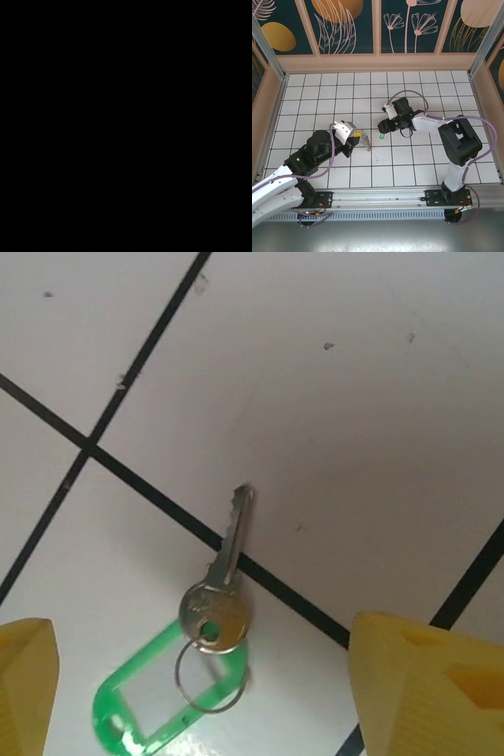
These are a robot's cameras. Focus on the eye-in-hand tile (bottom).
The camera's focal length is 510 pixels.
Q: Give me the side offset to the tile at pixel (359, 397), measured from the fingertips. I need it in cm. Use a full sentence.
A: Compared with the fingertips, the tile at pixel (359, 397) sits off to the side by 3.9 cm to the right.
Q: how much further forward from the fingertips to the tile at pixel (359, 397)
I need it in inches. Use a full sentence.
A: In the gripper's forward direction, the gap from the tips to the tile at pixel (359, 397) measures 1.9 in.
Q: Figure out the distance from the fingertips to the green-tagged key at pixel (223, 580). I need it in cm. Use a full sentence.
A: The straight-line distance between the gripper tips and the green-tagged key at pixel (223, 580) is 3.6 cm.
